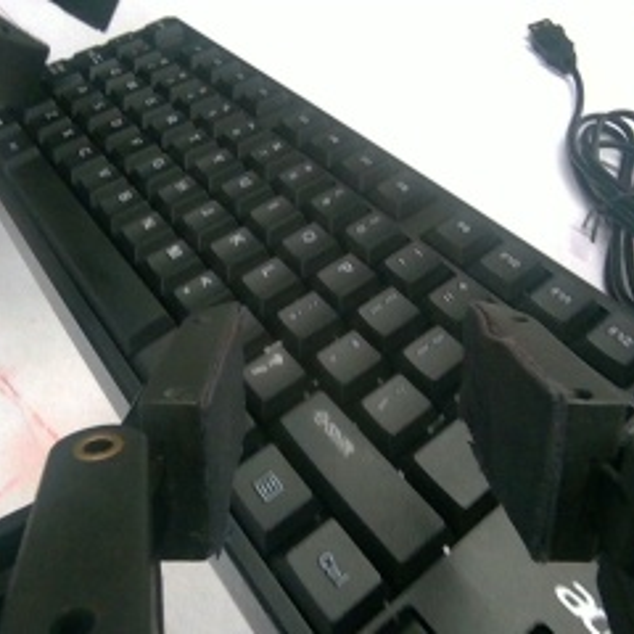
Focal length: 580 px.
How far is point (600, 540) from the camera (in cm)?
7.3
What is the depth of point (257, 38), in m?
0.325
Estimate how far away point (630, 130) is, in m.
0.239
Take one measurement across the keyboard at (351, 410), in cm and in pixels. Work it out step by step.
Real size ≈ 13.3 cm
Endpoints: (233, 591), (479, 215)
Size in pixels = √((479 - 233)² + (591 - 215)²) = 449 px
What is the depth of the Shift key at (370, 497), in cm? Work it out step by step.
Real size ≈ 4.7 cm
Endpoints: (297, 409), (425, 564)
Size in pixels = √((425 - 297)² + (564 - 409)²) = 201 px
Depth = focal length × real size / size in pixels = 580 × 4.7 / 201 = 13.6 cm
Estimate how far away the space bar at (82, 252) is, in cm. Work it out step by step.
Real size ≈ 1.7 cm
Endpoints: (63, 267), (104, 237)
Size in pixels = √((104 - 63)² + (267 - 237)²) = 51 px
Depth = focal length × real size / size in pixels = 580 × 1.7 / 51 = 19.3 cm
